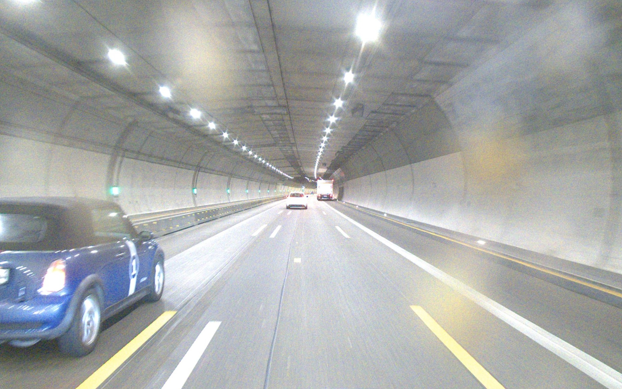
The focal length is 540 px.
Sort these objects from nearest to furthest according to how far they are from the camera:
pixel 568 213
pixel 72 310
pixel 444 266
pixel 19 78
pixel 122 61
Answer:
pixel 72 310 → pixel 444 266 → pixel 568 213 → pixel 122 61 → pixel 19 78

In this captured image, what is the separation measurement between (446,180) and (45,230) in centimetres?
2048

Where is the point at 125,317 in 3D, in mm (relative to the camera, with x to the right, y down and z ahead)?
(-2119, 1336, 6154)

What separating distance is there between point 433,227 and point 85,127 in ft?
48.8

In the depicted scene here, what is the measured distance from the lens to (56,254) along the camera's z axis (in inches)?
178

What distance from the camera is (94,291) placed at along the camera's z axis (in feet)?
16.8

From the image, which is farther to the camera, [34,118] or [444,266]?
[34,118]

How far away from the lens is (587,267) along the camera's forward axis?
10.6 m

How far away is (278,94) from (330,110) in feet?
14.1

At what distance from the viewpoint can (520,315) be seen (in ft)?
22.5

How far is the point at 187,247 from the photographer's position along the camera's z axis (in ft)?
47.2

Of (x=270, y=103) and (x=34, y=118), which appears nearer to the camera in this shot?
(x=34, y=118)

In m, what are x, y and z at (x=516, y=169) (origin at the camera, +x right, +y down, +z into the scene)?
(6.03, -0.70, 15.72)

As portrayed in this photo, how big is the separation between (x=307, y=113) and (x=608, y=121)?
17668 millimetres

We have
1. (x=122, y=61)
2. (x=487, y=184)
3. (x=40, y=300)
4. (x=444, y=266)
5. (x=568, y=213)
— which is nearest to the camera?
(x=40, y=300)

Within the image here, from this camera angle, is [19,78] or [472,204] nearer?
[19,78]

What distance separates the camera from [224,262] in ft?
37.9

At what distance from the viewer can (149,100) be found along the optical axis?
21.7 m

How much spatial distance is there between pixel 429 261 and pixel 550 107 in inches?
183

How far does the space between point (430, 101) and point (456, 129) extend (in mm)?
1563

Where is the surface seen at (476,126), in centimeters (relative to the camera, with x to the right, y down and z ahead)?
(559, -220, 1811)

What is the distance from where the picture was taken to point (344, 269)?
34.9 feet

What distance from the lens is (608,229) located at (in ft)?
35.2
